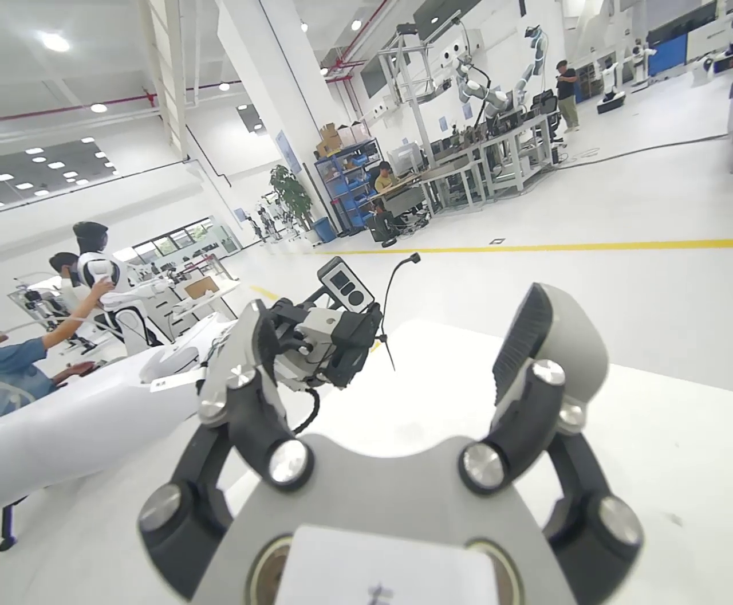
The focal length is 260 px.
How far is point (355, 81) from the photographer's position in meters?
6.081

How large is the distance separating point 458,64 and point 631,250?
3035 millimetres

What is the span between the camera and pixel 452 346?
1.839 ft

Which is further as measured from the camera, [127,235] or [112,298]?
[127,235]

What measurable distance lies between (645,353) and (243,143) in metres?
7.327

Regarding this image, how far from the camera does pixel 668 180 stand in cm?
221.8

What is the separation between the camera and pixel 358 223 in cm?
515.2

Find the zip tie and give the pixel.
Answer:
(387,298)

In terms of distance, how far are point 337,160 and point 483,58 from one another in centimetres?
318.8

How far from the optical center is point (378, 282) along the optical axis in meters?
2.800

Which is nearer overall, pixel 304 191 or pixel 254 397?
pixel 254 397

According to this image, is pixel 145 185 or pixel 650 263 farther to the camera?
pixel 145 185

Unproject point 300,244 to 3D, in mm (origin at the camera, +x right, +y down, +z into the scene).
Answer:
(-2014, -878, 5835)

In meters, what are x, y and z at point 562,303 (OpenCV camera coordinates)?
(0.055, 0.007, 0.081)

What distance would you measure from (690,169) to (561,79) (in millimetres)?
3304

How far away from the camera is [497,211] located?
3.282 metres

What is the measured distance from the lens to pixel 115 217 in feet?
15.894

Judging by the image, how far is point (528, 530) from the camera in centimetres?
4.8
